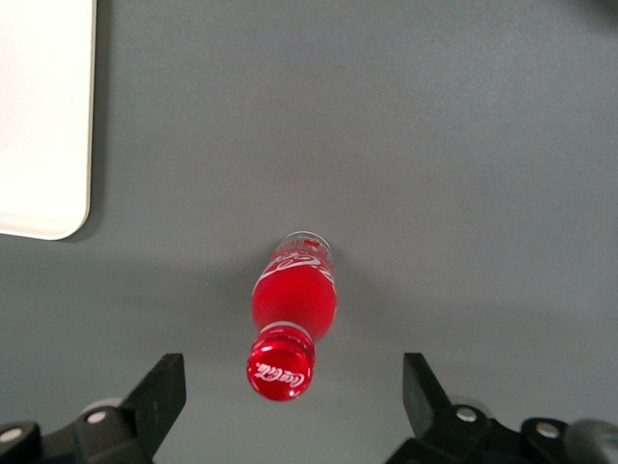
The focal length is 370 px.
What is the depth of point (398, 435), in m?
0.365
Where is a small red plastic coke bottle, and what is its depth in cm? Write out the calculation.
Position in the image: (294, 297)
Edges: (252, 313), (333, 319)
Size in pixels = √((333 - 252)² + (319 - 313)²) = 81 px
Real size ≈ 4.7 cm
Distance = focal length · real size / size in pixels = 370 · 4.7 / 81 = 21.5 cm
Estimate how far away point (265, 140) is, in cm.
31.4
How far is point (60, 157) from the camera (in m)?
0.312
